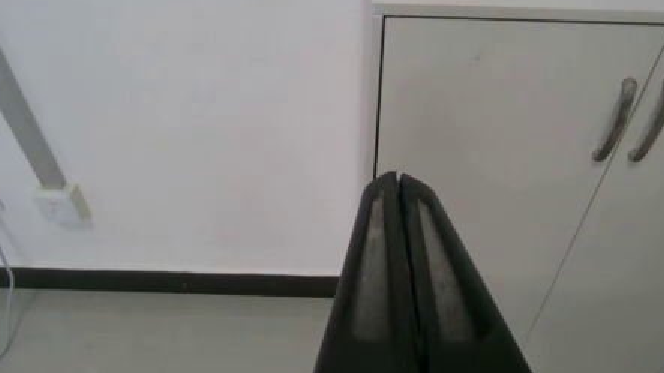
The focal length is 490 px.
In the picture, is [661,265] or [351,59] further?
[351,59]

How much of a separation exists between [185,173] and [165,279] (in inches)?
11.03

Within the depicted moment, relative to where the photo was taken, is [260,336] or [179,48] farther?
[260,336]

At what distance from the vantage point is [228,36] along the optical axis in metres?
0.677

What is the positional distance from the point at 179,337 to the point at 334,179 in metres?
0.448

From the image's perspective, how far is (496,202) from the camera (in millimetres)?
497

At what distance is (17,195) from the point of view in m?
0.888

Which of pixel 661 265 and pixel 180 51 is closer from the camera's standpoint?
pixel 661 265

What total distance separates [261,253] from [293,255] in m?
0.060

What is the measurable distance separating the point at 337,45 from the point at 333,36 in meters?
0.014

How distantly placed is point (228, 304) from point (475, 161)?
2.273 ft

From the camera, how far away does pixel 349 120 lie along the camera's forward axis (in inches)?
29.36

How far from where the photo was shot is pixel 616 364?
0.701 m

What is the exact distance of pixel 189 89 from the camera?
73.0 cm

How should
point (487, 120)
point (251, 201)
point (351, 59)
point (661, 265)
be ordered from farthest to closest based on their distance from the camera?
point (251, 201), point (351, 59), point (661, 265), point (487, 120)

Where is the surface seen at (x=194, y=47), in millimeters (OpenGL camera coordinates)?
(-187, 189, -690)

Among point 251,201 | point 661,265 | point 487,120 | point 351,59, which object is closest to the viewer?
point 487,120

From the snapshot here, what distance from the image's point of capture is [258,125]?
76.1cm

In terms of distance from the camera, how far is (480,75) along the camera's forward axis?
1.321 ft

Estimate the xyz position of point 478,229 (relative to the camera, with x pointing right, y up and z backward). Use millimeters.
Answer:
(158, -47, -522)

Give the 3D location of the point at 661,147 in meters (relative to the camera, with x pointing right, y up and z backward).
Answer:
(0.310, 0.037, -0.448)

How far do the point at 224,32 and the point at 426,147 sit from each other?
0.363 meters

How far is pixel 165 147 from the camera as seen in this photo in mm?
800
